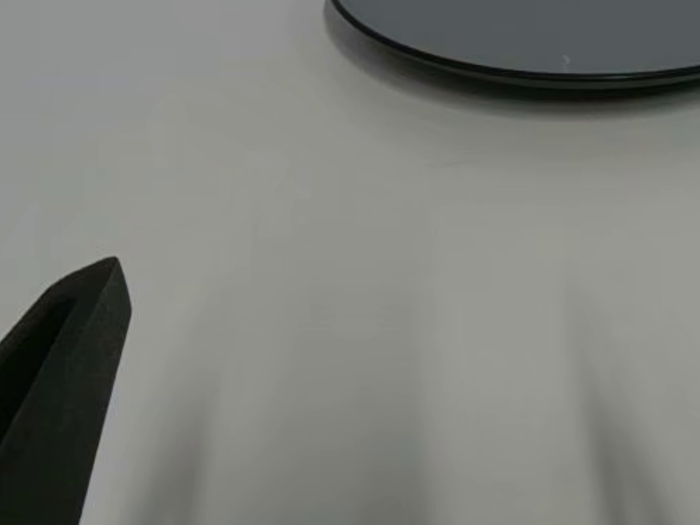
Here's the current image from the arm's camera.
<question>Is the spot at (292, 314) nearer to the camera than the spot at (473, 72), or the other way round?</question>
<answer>Of the spot at (473, 72) and the spot at (292, 314), nearest the camera position is the spot at (292, 314).</answer>
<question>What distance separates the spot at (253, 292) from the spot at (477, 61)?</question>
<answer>The spot at (253, 292) and the spot at (477, 61) sit about 146 millimeters from each other.</answer>
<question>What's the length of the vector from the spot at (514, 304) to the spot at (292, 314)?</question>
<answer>A straight line from the spot at (514, 304) to the spot at (292, 314) would be 65 millimeters long.</answer>
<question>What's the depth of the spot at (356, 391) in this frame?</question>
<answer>The spot at (356, 391) is at a depth of 244 millimeters.</answer>
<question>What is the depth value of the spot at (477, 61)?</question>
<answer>The picture puts the spot at (477, 61) at a depth of 365 millimeters.</answer>
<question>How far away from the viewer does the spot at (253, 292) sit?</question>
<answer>The z-distance from the camera to the spot at (253, 292) is 281 millimeters.</answer>
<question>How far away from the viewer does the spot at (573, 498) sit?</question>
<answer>In this image, the depth of the spot at (573, 498) is roughly 208 millimeters.</answer>
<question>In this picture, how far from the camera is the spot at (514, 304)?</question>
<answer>Looking through the camera, the spot at (514, 304) is about 262 millimeters away.</answer>
